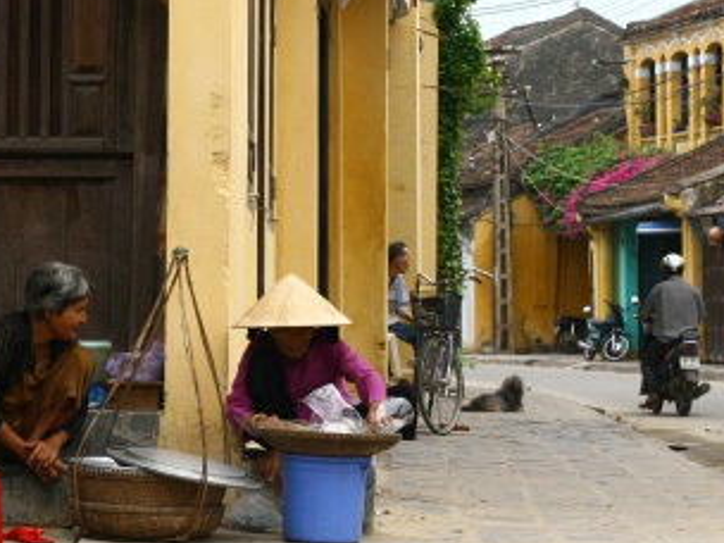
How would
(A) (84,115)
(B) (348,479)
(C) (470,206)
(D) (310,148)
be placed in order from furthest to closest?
1. (C) (470,206)
2. (D) (310,148)
3. (A) (84,115)
4. (B) (348,479)

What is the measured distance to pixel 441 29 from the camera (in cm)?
2289

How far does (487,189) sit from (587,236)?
9.83ft

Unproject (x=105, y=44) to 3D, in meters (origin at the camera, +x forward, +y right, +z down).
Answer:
(9.25, -1.18, -1.05)

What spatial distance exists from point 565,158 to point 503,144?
468cm

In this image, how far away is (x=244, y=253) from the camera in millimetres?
8671

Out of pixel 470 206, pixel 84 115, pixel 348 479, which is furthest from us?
pixel 470 206

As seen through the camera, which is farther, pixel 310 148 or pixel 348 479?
pixel 310 148

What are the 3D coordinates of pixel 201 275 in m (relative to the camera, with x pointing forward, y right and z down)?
(8.24, -0.66, 0.01)

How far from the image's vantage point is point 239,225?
27.4ft

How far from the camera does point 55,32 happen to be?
928 centimetres

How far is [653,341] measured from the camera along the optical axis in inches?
766

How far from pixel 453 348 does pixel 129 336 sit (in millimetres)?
6373

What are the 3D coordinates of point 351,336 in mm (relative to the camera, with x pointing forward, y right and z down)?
(15868, -85, 516)

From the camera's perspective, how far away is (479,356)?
44.9m

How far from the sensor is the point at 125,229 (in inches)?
363

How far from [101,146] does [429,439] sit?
18.8 ft

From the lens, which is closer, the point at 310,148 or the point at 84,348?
the point at 84,348

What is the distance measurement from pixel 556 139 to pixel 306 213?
37.4 metres

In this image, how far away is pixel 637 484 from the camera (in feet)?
36.7

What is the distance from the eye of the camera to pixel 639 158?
1782 inches

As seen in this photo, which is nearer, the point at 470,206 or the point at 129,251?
the point at 129,251

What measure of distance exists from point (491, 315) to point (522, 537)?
40.4 m
